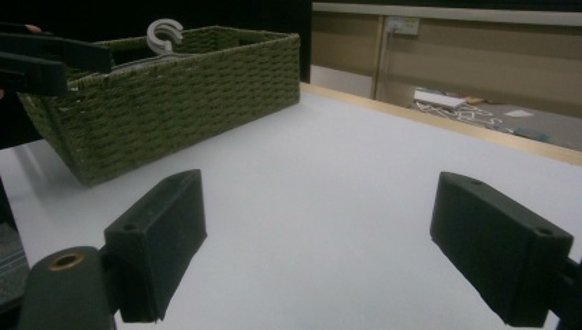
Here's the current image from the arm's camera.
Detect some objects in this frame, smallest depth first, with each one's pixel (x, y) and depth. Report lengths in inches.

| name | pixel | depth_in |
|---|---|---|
| green woven basket | [106, 127] | 13.4 |
| white wall outlet | [400, 25] | 63.2 |
| white cable | [466, 113] | 84.6 |
| white power strip | [424, 96] | 92.4 |

